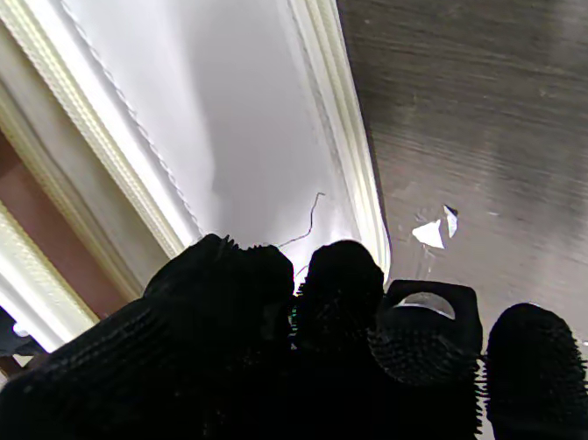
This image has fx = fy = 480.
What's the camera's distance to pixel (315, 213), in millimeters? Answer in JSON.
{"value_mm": 169}

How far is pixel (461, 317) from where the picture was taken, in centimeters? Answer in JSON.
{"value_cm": 9.7}

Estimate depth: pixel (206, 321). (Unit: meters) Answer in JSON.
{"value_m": 0.078}

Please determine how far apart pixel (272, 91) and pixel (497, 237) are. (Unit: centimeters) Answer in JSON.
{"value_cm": 8.6}

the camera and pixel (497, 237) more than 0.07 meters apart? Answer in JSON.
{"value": true}

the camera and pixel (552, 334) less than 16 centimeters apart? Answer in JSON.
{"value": true}

